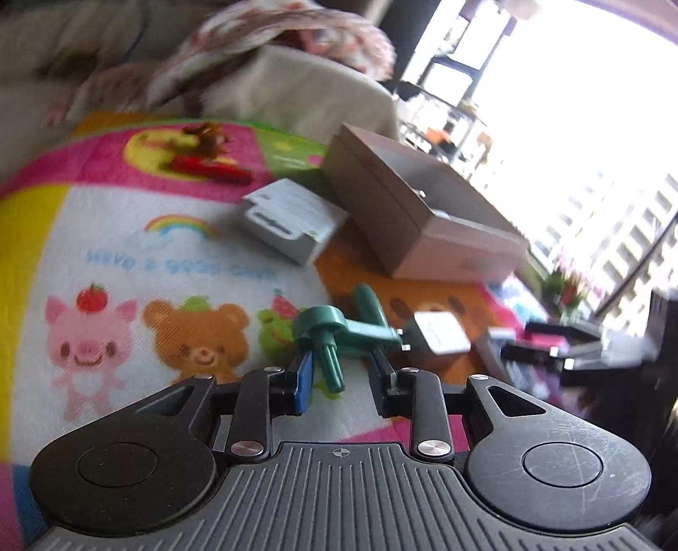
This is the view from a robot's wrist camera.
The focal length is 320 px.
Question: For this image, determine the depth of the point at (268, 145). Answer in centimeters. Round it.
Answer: 38 centimeters

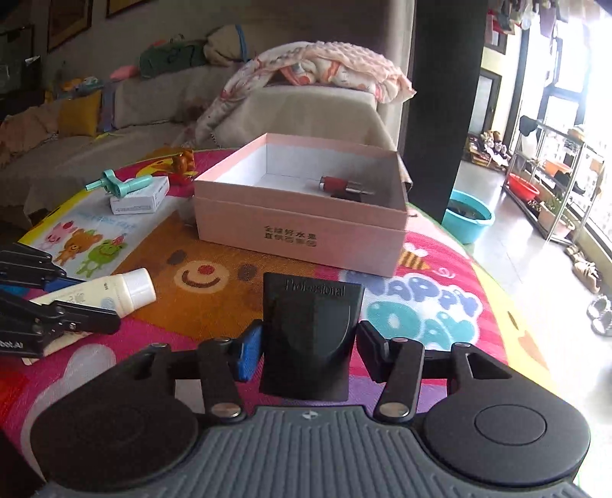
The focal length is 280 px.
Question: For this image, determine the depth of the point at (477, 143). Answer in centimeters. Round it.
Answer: 277 centimeters

